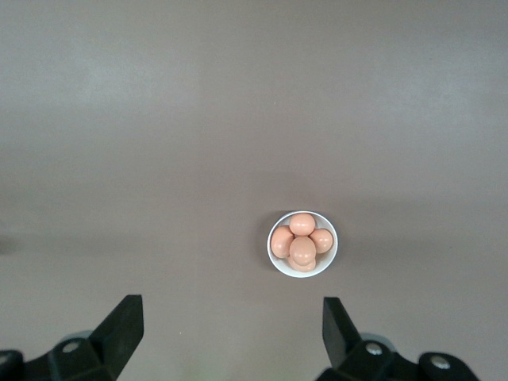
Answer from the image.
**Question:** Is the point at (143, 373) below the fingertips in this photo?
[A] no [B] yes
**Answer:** B

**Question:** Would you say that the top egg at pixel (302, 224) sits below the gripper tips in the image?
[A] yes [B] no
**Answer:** B

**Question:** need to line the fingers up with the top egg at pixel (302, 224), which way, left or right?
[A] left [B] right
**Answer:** B

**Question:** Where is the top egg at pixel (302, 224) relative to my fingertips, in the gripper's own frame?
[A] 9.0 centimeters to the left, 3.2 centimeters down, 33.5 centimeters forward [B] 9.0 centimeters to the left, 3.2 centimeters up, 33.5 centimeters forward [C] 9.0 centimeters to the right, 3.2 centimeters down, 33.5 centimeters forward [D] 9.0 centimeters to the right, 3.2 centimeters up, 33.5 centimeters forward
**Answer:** C

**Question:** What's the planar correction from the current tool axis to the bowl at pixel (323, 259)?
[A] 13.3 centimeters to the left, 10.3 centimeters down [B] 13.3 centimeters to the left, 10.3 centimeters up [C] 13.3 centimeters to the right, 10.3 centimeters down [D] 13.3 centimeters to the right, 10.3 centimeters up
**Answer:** C

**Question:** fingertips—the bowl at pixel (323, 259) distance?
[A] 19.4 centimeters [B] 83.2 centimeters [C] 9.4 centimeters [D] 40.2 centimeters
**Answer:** D

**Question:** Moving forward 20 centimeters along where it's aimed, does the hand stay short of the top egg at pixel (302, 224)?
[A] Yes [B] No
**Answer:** A

